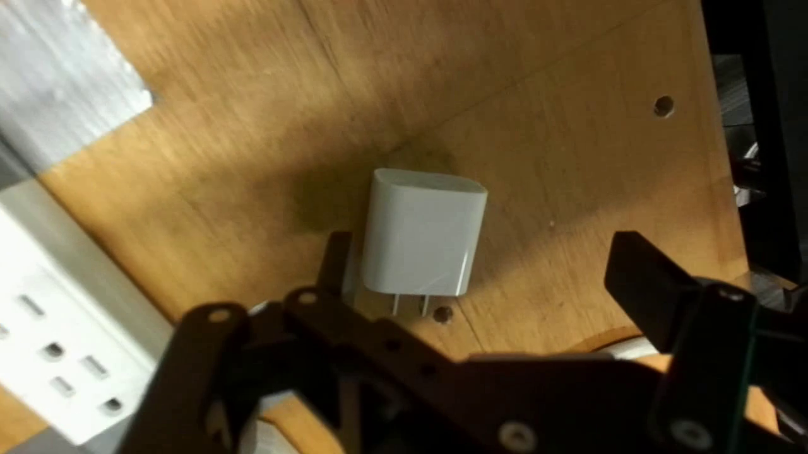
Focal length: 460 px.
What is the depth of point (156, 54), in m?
0.160
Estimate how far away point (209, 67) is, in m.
0.164
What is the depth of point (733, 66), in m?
0.221
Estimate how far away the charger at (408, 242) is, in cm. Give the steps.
True size ≈ 4.0 cm
Edges: (365, 237), (474, 251)
Size in pixels = √((474 − 365)² + (251 − 237)²) = 110 px
Depth = focal length × true size ÷ size in pixels = 460 × 4.0 ÷ 110 = 16.7 cm
